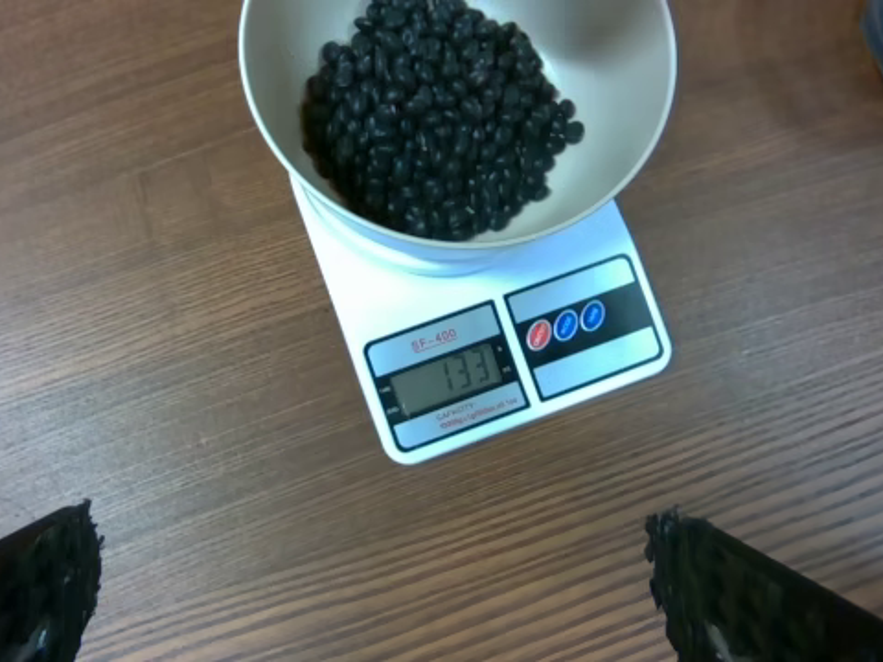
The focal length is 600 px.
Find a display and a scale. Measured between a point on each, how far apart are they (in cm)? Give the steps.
Display: pixel (431, 385), depth ≈ 28.8 cm
Scale: pixel (504, 337), depth ≈ 29.2 cm
Offset in the image plane ≈ 4.3 cm
Depth offset = 29.2 − 28.8 = 0.4 cm
Distance = √(offset in the image plane² + depth offset²) = √(4.3² + 0.4²) = 4.3 cm
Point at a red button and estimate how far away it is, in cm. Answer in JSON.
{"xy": [541, 330], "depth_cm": 29.3}
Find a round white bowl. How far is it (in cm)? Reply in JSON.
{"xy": [602, 39], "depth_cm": 26.4}
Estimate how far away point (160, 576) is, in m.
0.287
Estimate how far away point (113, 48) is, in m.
0.336
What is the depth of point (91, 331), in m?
0.307
